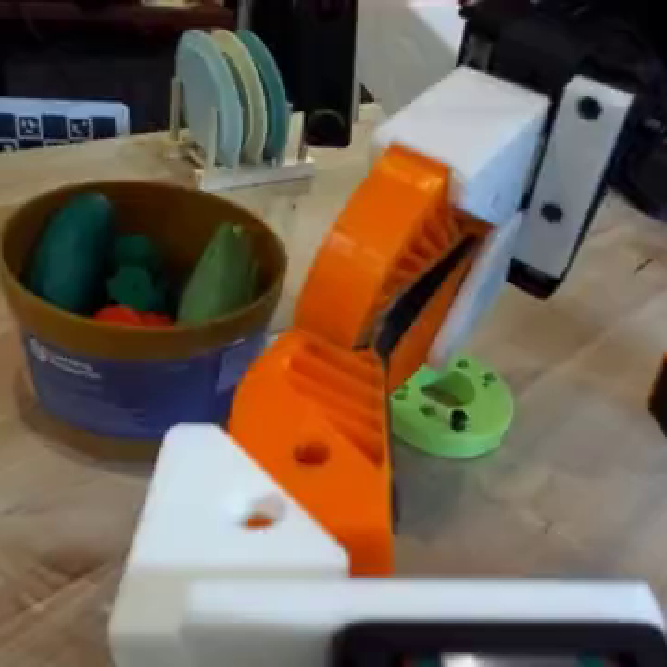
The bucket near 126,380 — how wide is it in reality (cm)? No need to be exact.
11 cm

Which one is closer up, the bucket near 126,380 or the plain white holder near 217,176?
the bucket

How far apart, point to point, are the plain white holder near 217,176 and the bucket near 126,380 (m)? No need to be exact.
0.35 m

